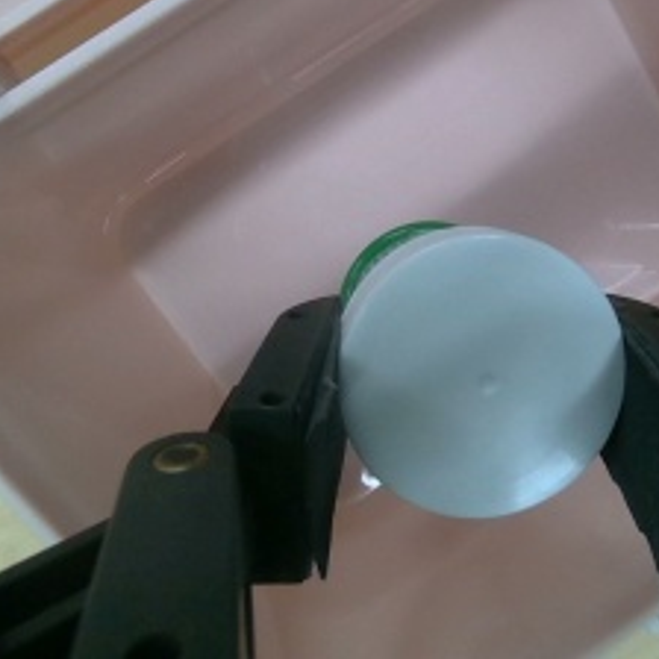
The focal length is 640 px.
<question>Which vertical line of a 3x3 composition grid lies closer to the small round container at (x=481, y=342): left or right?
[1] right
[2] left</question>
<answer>1</answer>
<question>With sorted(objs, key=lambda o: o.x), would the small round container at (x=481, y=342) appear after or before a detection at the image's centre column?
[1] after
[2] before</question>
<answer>1</answer>
